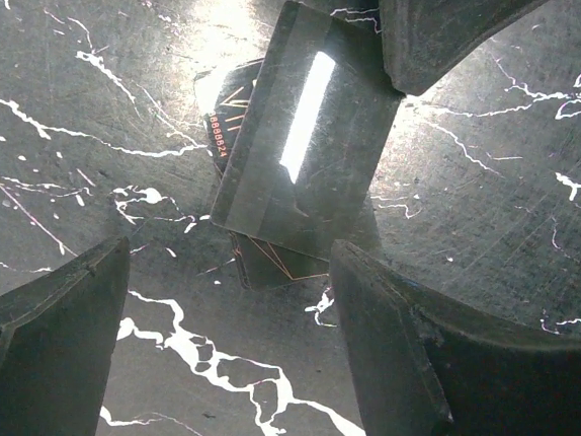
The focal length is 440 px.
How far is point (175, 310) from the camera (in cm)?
17.8
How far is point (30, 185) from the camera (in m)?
0.172
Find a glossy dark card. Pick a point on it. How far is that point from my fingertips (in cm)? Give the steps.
Where the fingertips would meet: pixel (226, 249), depth ≈ 14.9 cm
Glossy dark card: pixel (323, 105), depth ≈ 16.4 cm
Forward = object depth - fingertip depth = 16.4 - 14.9 = 1.5 cm
Right of the fingertips ≈ 3.6 cm
Down from the fingertips ≈ -5.2 cm
Distance = √(forward² + right² + down²) = √(1.5² + 3.6² + (-5.2)²) = 6.5 cm
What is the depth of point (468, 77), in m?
0.163
